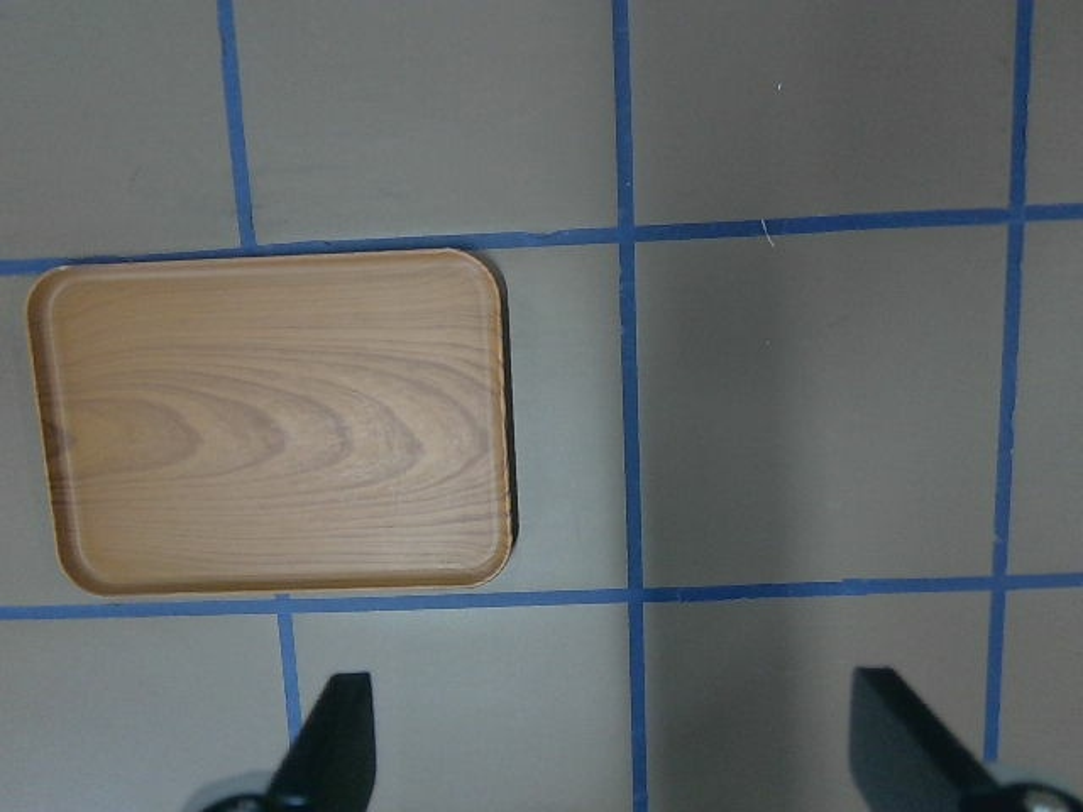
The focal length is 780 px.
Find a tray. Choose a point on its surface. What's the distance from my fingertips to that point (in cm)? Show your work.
Where the fingertips would meet: at (606, 690), depth ≈ 16.0 cm
Tray: at (283, 423), depth ≈ 52.3 cm
Ahead = object depth − fingertip depth = 52.3 − 16.0 = 36.3 cm
Right of the fingertips ≈ -18.7 cm
Down from the fingertips ≈ -4.8 cm
Distance = √(ahead² + right² + down²) = √(36.3² + (-18.7)² + (-4.8)²) = 41.1 cm
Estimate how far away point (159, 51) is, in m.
0.492
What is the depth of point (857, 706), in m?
0.144
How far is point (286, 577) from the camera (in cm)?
53.9
